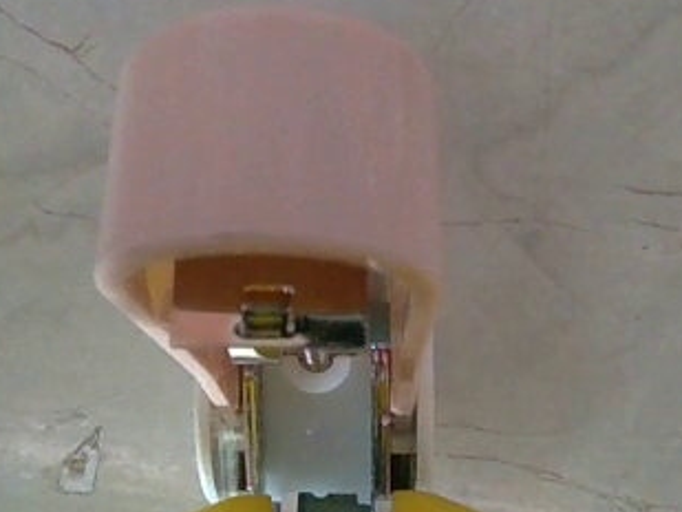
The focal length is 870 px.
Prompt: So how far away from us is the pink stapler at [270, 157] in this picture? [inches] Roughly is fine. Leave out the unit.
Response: 2

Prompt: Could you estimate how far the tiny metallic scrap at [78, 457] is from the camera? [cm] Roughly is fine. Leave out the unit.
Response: 13

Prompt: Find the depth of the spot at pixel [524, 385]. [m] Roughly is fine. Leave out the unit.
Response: 0.12

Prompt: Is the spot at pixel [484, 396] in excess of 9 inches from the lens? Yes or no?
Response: No.

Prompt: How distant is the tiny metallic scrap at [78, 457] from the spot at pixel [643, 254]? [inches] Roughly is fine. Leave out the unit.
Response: 3

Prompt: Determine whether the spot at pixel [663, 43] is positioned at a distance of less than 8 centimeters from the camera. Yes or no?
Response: No.

